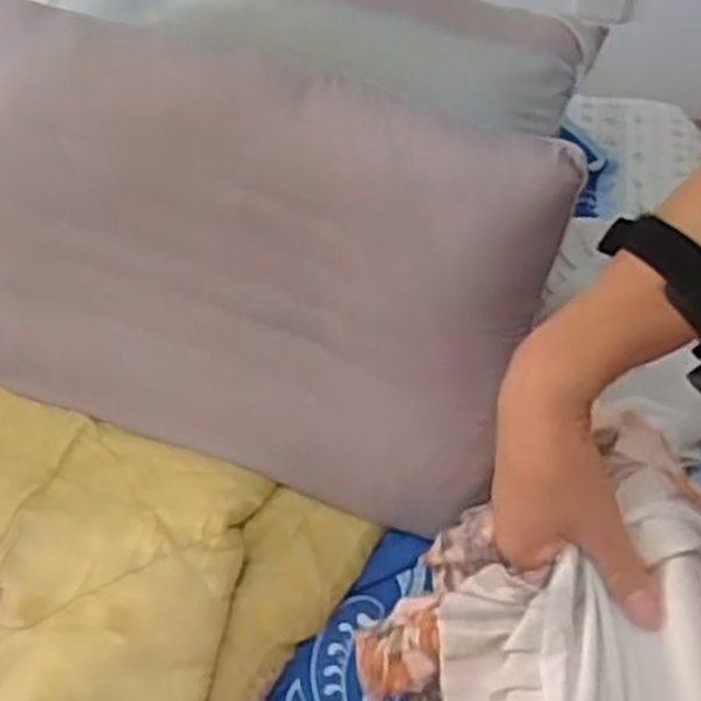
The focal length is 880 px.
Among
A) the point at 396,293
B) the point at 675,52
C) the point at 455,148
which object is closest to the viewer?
the point at 455,148

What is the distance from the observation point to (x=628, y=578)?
1.585 feet

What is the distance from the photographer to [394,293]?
0.765 metres

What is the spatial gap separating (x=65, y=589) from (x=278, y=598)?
19.5 centimetres

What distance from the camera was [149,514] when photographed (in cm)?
84.9

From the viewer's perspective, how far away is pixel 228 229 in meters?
0.841

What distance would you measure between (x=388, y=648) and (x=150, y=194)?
46.3cm

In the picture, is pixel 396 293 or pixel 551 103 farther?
pixel 551 103

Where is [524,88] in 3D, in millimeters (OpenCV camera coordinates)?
(170, -259, 875)

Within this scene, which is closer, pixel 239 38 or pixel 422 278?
pixel 422 278

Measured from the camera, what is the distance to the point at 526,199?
70.3 cm

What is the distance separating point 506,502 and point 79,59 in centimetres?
60.9

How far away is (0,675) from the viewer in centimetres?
77.3

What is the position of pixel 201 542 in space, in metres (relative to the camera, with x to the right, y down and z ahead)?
(-0.140, 0.176, 0.834)

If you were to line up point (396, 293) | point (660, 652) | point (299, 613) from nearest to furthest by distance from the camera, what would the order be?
1. point (660, 652)
2. point (396, 293)
3. point (299, 613)

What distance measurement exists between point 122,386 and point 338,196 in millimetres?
337

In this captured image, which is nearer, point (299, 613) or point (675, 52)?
point (299, 613)

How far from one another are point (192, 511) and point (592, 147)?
0.747 meters

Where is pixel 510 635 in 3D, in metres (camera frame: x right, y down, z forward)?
(0.081, 0.147, 0.499)

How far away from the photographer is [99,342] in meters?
0.916

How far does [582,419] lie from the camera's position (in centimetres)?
46.3

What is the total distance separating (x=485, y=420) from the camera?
83.2 centimetres

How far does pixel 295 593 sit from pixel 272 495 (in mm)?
96
